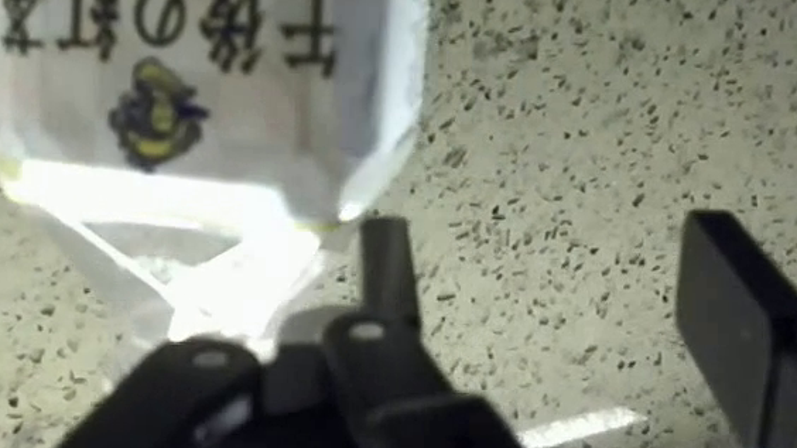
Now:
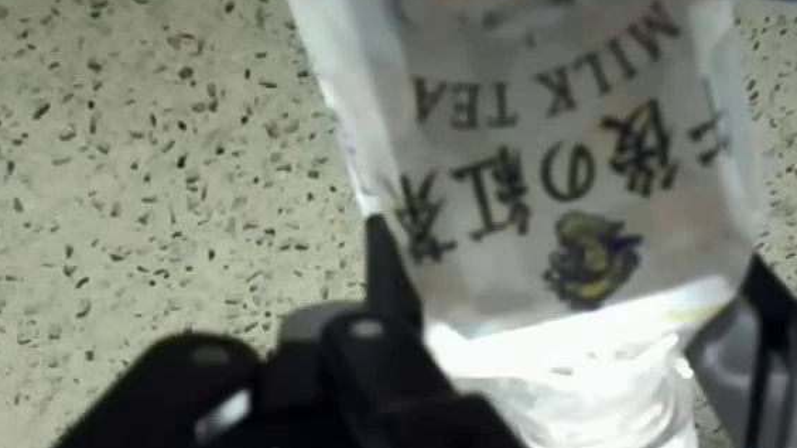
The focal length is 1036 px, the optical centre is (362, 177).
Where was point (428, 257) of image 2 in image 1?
moved
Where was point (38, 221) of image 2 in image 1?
out of view
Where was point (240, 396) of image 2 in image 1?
on the gripper
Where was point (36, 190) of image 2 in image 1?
out of view
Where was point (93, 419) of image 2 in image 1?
on the gripper
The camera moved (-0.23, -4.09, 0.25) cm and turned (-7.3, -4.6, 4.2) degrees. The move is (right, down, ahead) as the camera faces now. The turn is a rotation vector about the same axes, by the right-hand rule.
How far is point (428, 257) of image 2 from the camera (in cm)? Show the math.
Same point in image 1: it moved, so can't triangulate
Depth ≈ 13.0 cm
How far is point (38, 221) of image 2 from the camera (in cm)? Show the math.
Same point in image 1: out of view, so can't triangulate
Depth ≈ 25.2 cm
